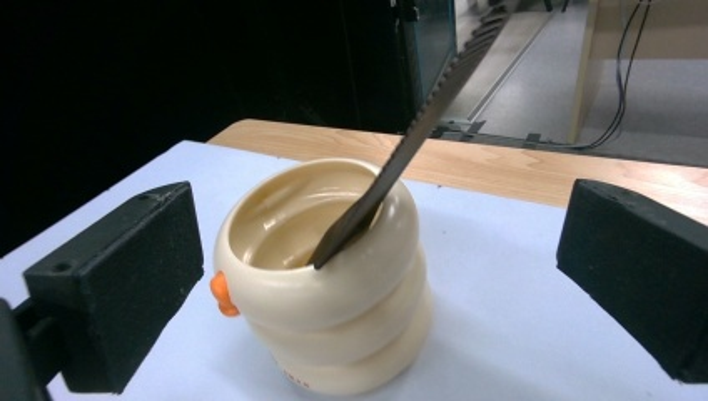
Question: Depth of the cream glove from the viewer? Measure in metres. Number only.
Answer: not in frame

Question: Where in the image do you see the holder, and how far from the camera (in metres)?
Answer: <326, 283>, 0.14 meters

